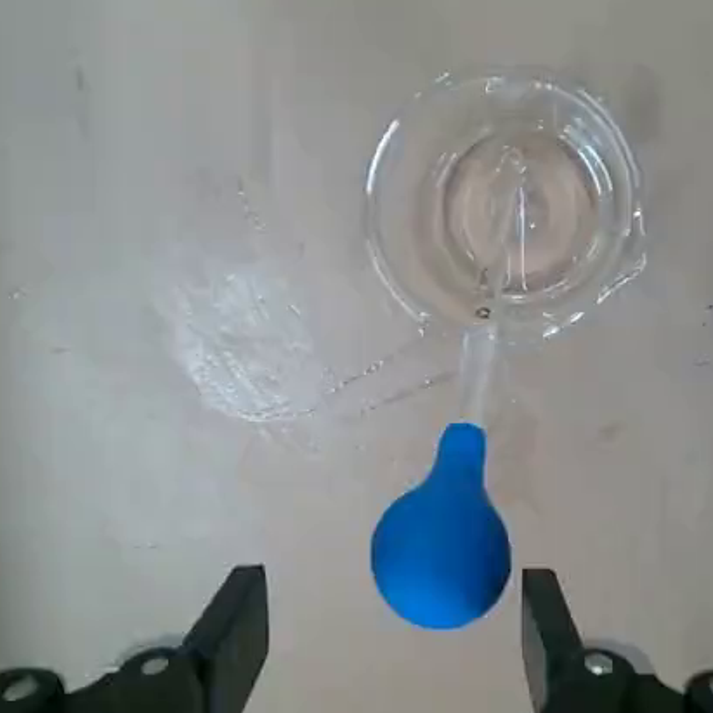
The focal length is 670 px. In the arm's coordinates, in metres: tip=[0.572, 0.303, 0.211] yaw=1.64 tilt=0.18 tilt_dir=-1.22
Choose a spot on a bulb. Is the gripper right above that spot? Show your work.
Bulb: pixel (441, 549)
Spot straight below the gripper: (397, 592)
Offset right in the image ≈ 0.011 m
Offset up in the image ≈ 0.012 m
Image right, in the arm's axes = (cos(yaw), sin(yaw)) = (cos(1.64), sin(1.64)) = (-0.069, 0.998)
Image up, in the arm's axes = (-sin(yaw), cos(yaw)) = (-0.998, -0.069)
Move = offset right × image right + offset up × image up = 0.011 × (-0.069, 0.998) + 0.012 × (-0.998, -0.069) = (-0.013, 0.010) m
New position = tip + move = (0.572, 0.303) + (-0.013, 0.010) = (0.559, 0.313) m
Length of the move = √((-0.013)² + 0.010²) = 0.016 m
Lined up (within 0.02 m)? 0.016 < 0.02, so yes
